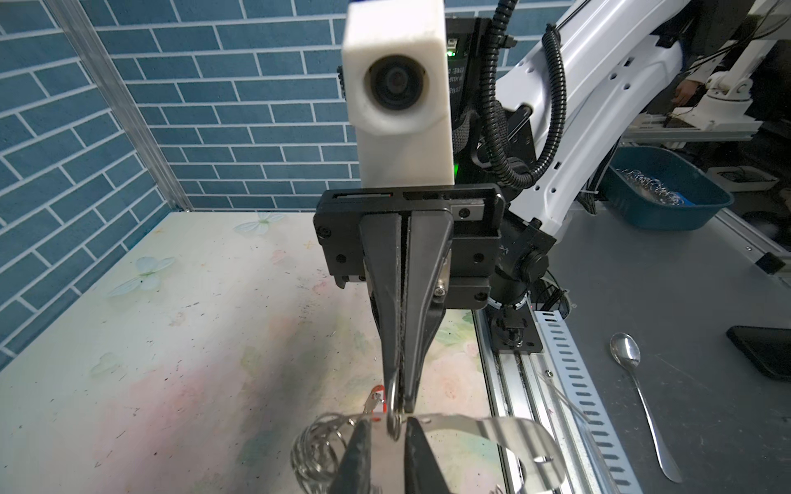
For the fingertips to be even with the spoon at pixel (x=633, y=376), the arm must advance 20.1 cm.
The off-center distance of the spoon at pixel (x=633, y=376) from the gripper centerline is 32.7 cm right.
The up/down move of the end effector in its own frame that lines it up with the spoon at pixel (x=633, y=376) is 19.9 cm down.
